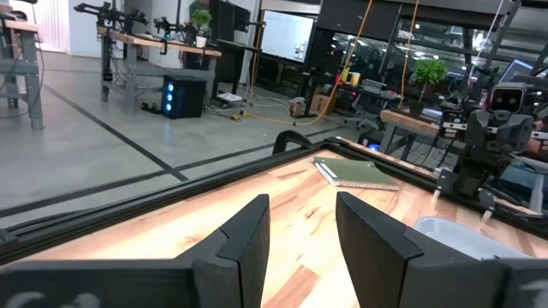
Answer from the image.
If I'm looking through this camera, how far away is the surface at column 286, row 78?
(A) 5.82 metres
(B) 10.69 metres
A

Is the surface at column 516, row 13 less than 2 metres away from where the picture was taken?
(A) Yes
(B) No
B

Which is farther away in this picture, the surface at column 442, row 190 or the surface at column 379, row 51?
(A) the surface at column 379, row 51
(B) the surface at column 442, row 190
A

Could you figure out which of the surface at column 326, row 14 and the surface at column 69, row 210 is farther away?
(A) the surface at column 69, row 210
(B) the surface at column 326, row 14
B

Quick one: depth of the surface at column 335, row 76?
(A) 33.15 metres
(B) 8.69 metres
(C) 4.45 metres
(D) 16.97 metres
C

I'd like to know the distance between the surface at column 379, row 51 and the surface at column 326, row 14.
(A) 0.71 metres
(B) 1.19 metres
B

